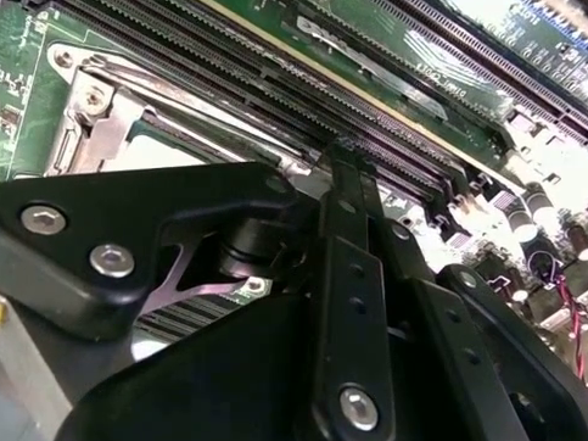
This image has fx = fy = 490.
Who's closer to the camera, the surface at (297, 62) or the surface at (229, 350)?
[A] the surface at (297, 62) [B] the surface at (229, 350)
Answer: B
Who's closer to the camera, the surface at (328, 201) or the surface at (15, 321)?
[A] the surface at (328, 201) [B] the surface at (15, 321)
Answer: B
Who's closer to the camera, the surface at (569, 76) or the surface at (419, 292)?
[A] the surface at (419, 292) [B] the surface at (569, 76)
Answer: A
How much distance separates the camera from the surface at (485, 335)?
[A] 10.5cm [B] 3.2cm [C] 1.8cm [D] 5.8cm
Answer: A
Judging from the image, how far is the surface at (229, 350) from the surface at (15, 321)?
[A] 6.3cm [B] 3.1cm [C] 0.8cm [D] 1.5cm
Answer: B
